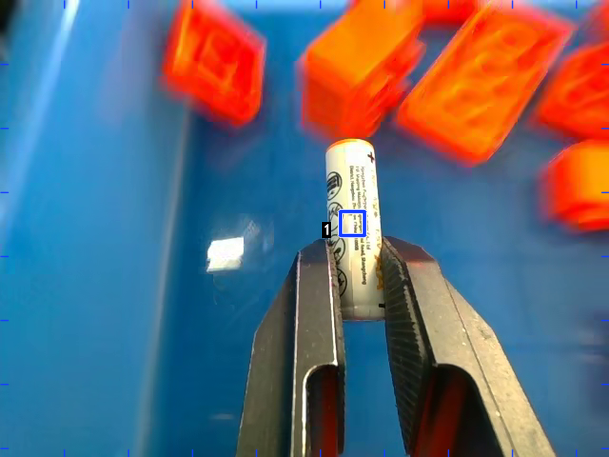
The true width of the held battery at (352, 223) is 14 mm.
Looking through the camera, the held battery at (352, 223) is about 102 mm away.
